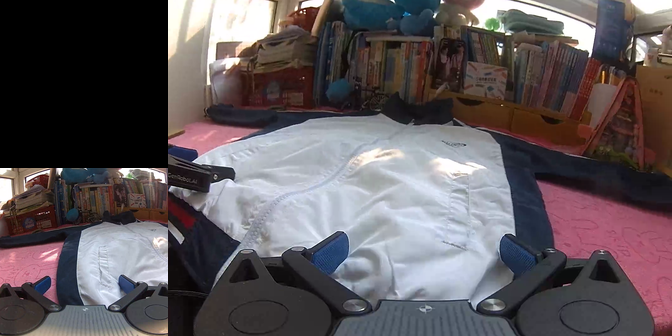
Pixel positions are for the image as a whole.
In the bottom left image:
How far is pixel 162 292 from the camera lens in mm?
73

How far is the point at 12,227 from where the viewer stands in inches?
22.37

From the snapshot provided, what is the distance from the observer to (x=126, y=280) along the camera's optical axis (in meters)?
0.113

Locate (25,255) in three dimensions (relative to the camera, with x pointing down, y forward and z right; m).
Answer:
(0.012, 0.276, -0.175)

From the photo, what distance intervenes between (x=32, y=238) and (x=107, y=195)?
0.490 metres

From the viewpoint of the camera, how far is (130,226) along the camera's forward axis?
0.425 metres

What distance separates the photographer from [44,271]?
197 mm

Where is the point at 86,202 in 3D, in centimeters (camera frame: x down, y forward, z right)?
(-30.1, 58.6, 1.5)

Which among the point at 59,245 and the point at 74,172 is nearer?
the point at 59,245

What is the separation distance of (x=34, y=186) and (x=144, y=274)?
24.31 inches

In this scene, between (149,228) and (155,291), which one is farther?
(149,228)

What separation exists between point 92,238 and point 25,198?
1.637ft

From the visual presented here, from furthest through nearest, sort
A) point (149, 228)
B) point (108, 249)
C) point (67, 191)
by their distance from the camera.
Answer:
point (67, 191) > point (149, 228) > point (108, 249)

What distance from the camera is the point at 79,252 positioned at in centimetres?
21.4

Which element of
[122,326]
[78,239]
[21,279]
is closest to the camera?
[122,326]

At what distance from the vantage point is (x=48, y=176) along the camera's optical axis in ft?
1.608

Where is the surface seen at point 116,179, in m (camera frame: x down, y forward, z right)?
(-0.486, 0.539, 0.216)

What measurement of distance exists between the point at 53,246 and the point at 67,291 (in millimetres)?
217

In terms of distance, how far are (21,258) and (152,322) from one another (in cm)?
31.3

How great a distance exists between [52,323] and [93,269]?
0.112 meters

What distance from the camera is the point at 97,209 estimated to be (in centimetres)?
61.2

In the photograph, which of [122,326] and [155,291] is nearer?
[122,326]

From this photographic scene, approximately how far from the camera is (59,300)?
0.119 metres
